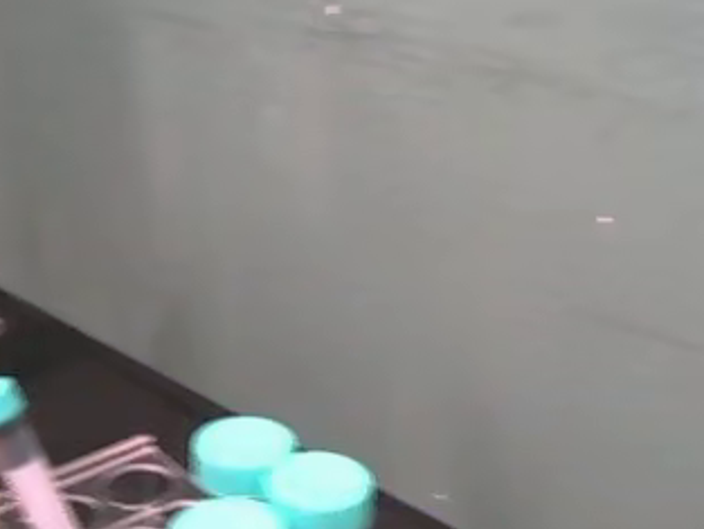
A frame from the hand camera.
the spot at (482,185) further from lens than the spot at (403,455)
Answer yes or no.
no
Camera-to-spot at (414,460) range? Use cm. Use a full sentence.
The distance between the lens and the spot at (414,460) is 99.8 centimeters.
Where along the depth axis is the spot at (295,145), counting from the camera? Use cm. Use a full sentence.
The camera sees the spot at (295,145) at a depth of 98.0 centimeters.
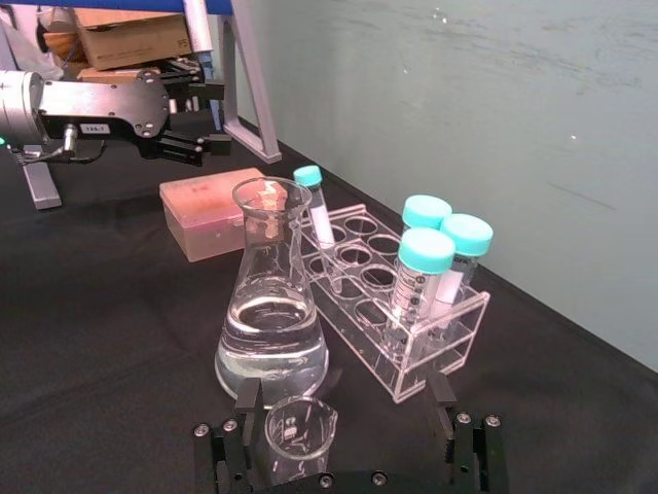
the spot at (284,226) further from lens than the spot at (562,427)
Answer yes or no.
no
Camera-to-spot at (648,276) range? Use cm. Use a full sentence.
The distance between the lens and the spot at (648,276) is 64.9 centimeters.
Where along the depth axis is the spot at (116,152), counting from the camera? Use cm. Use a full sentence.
The camera sees the spot at (116,152) at a depth of 61.3 centimeters.
